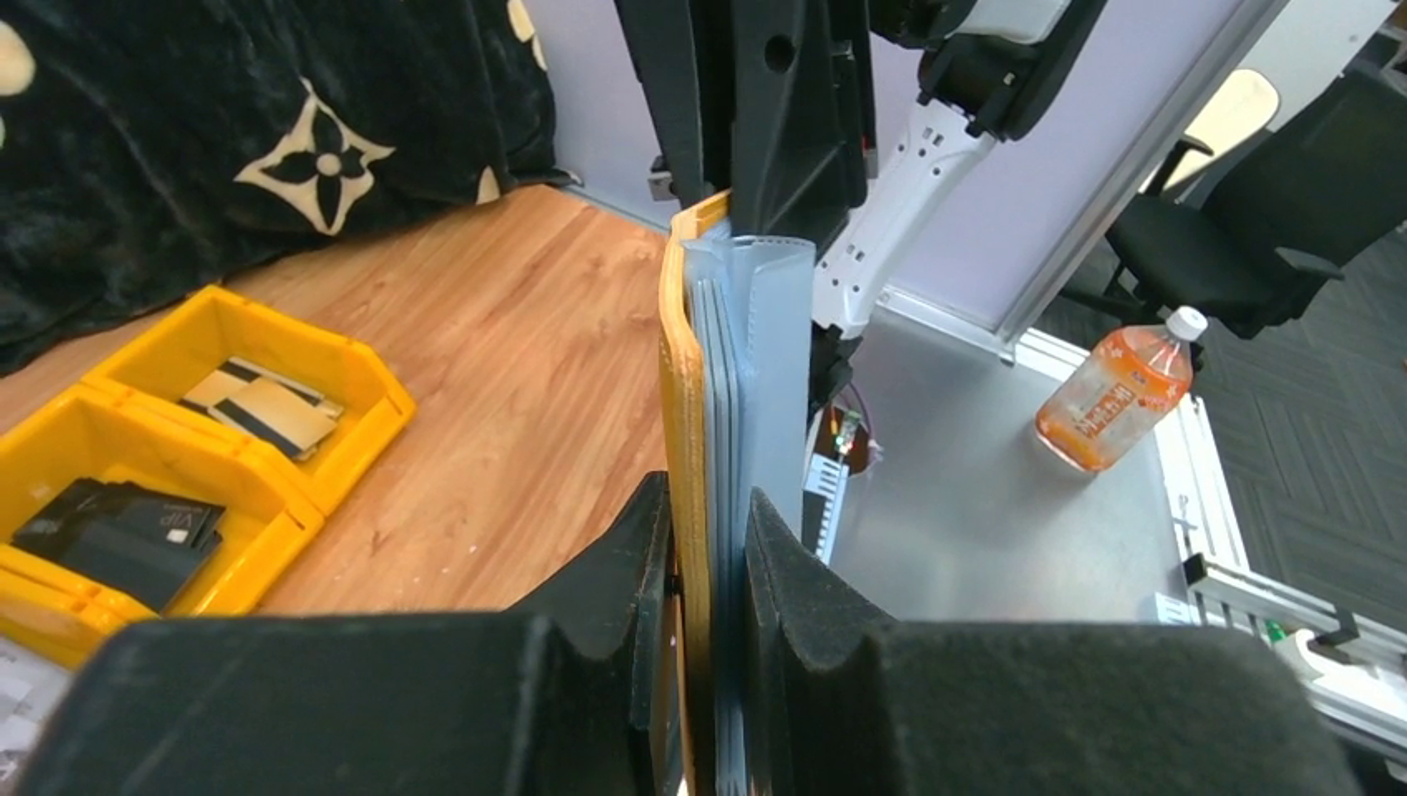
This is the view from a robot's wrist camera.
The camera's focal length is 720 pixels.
closest to cam between the striped card and the card holder? Answer in a sentence. Looking at the striped card and the card holder, the camera sits closer to the card holder.
Distance, the card holder seen at (705, 380) to the striped card seen at (256, 403)? Answer in a sentence. The distance from the card holder to the striped card is 598 mm.
What's the biggest dimension of the orange bottle? Answer in a sentence. Measured along its longest side, the orange bottle is about 198 mm.
How far into the scene is the orange bottle, counting from the camera? Answer in a sentence. Measured from the camera, the orange bottle is 728 mm away.
check: width of the orange bottle < 53 mm? Answer yes or no. No.
